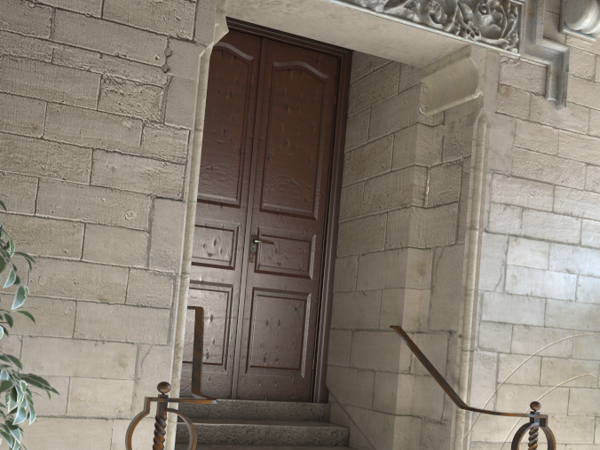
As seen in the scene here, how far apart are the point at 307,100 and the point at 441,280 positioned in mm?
1458

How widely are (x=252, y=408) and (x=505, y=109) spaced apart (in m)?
2.00

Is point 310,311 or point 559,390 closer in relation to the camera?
point 559,390

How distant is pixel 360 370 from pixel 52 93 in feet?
6.93

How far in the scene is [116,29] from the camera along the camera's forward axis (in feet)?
9.62

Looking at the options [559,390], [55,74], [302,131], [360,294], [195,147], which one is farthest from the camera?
[302,131]

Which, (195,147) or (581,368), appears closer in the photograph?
(195,147)

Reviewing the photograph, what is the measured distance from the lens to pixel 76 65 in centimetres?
286

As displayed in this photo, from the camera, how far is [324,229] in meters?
4.55

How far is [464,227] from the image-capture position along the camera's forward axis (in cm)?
357

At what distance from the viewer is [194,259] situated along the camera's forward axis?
4.21 m

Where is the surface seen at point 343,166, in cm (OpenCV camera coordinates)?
(25, -34, 460)

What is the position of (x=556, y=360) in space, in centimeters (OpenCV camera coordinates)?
(121, 64, 365)

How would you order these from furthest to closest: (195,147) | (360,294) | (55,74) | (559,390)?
1. (360,294)
2. (559,390)
3. (195,147)
4. (55,74)

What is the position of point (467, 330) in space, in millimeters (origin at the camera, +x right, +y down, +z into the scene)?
(746, 470, 3464)

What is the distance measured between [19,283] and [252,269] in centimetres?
229

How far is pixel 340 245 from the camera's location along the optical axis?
4.49 m

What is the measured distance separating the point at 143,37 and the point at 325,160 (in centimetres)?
179

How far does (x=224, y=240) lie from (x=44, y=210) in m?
1.60

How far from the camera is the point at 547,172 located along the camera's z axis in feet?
12.2

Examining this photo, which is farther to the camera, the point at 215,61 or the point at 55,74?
the point at 215,61

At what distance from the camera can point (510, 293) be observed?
3572mm

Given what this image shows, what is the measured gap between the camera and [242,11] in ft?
11.4
